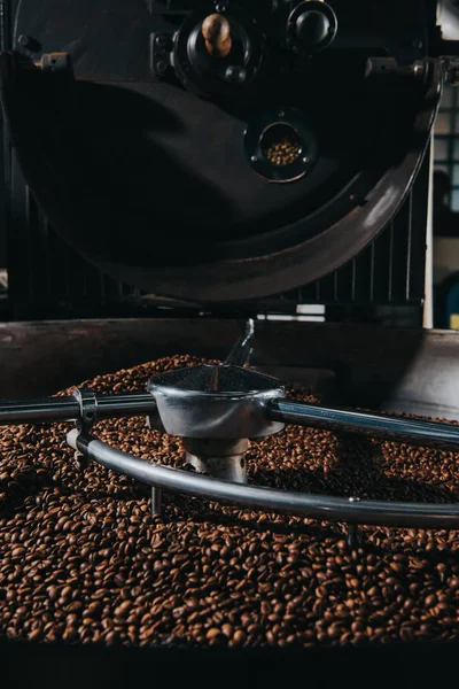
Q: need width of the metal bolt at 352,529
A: 0.8 centimetres
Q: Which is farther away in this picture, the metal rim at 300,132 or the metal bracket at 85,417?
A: The metal rim
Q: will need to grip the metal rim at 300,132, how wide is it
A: 10.2 centimetres
